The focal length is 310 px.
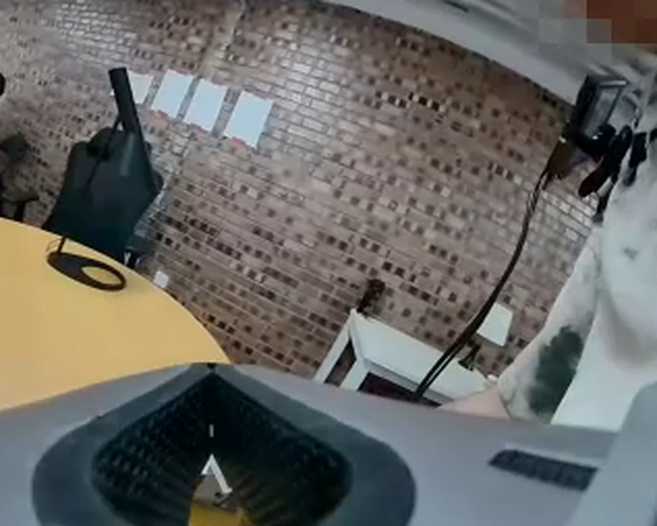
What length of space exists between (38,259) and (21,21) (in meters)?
2.99

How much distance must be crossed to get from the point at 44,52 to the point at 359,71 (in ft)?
8.14

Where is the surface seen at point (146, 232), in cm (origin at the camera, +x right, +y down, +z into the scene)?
(-111.4, -17.2, 170.5)

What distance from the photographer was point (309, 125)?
167.0cm

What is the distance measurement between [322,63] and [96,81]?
5.183 ft

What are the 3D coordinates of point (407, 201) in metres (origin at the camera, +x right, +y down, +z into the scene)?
(0.429, -0.318, 1.742)

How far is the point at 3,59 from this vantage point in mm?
1397

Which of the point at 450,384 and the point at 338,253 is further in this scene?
the point at 338,253

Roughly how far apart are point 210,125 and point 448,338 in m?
1.84

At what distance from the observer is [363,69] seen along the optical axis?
163.8 cm

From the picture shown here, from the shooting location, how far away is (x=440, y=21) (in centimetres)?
161.7

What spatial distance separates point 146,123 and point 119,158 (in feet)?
4.50

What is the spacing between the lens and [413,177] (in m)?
1.73

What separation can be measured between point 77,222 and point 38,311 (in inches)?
38.50

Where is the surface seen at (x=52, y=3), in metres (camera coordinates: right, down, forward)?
(-2.122, -2.234, 1.373)

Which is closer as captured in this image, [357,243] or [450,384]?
[450,384]

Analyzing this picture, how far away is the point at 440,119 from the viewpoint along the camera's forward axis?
1.69 m

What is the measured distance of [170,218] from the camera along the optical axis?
1.70 meters

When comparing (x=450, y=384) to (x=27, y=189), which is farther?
(x=27, y=189)

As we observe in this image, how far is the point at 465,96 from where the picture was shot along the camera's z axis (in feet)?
5.50

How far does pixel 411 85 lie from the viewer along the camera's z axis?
166.1 cm
